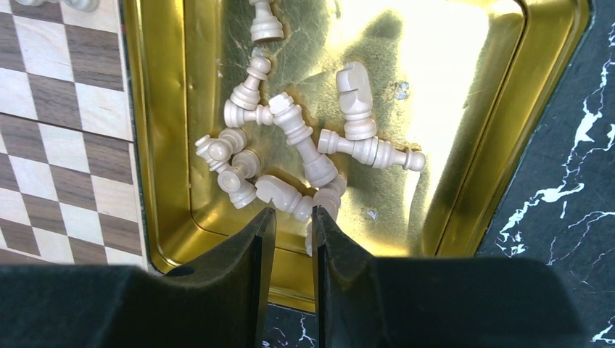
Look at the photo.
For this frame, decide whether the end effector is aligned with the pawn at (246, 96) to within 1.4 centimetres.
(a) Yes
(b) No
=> b
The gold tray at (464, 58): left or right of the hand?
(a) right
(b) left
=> a
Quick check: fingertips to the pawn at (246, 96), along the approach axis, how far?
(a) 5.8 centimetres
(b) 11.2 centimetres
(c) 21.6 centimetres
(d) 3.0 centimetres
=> a
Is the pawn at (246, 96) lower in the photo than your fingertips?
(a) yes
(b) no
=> b
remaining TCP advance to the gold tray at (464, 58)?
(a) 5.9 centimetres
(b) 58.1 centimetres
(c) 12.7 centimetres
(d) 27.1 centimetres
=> a
